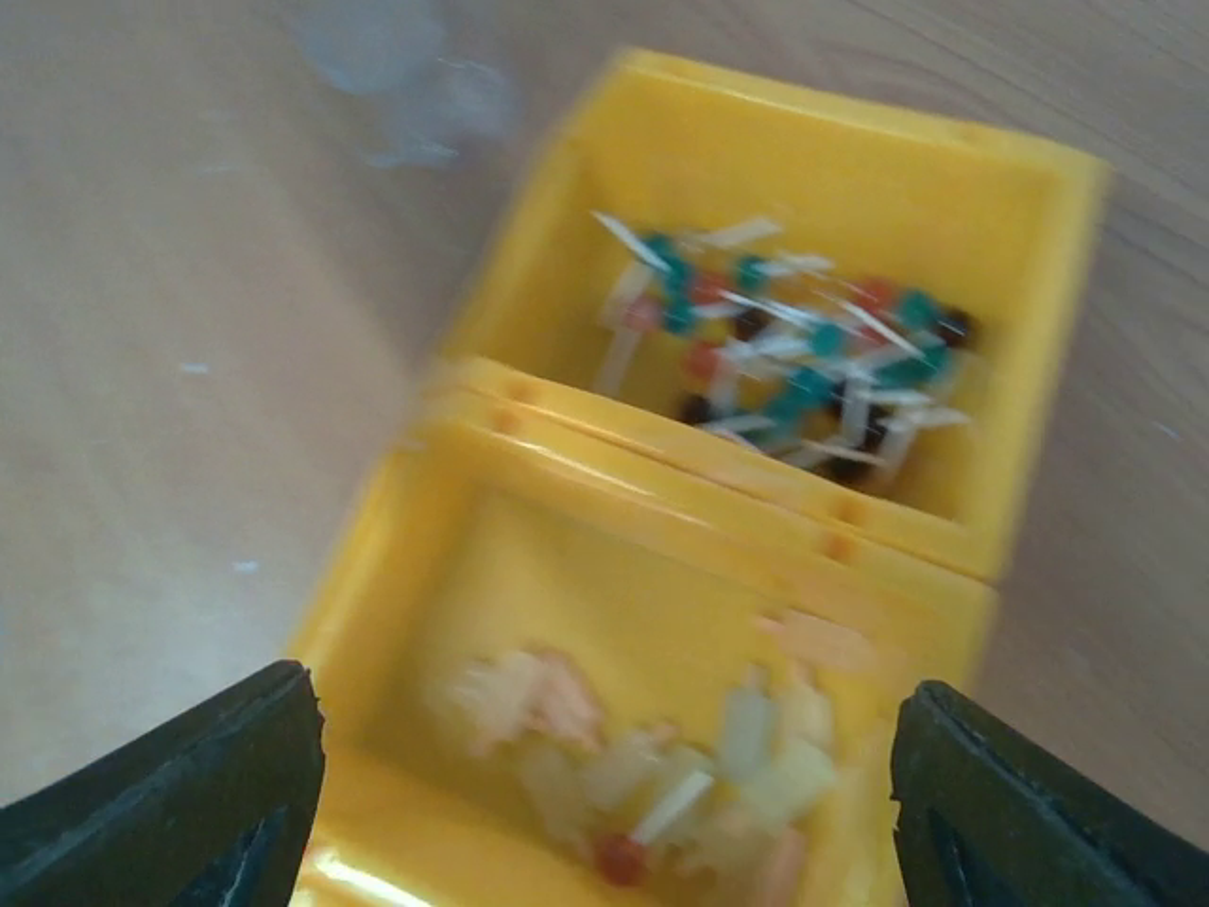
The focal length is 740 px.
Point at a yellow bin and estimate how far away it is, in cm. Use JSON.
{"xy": [543, 514], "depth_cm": 26.5}
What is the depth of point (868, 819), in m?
0.168
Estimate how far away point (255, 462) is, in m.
0.293
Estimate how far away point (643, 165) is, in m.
0.262
